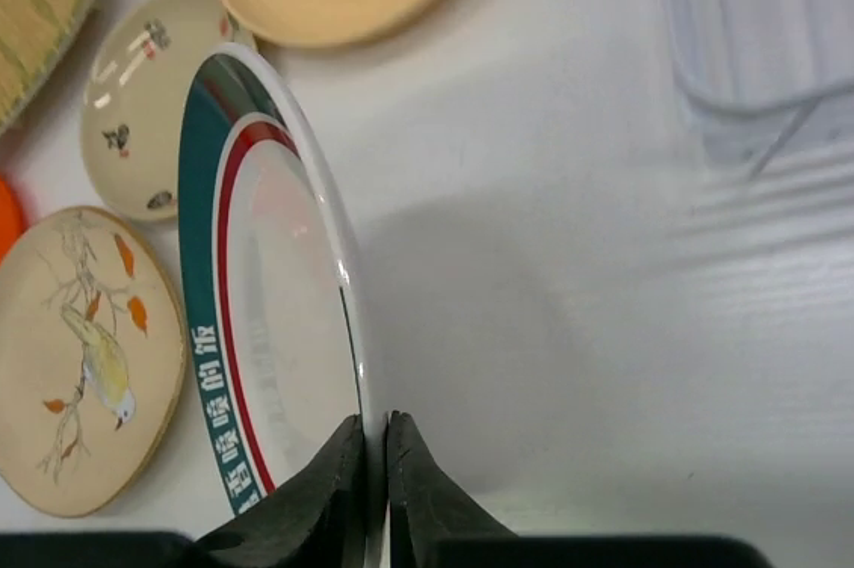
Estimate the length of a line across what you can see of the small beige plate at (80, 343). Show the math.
Real span ≈ 20.1 cm
Edge pixels: (30, 502), (123, 224)
Span in the image = √((123 - 30)² + (502 - 224)²) = 293 px
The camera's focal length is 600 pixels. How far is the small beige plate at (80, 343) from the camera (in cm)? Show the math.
Depth = focal length · real span / span in the image = 600 · 20.1 / 293 = 41.2 cm
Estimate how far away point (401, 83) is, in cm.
33.3
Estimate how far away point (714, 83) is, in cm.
27.0
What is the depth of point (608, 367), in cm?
28.0
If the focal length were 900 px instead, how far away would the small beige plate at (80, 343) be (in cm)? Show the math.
Depth = focal length · real span / span in the image = 900 · 20.1 / 293 = 61.7 cm
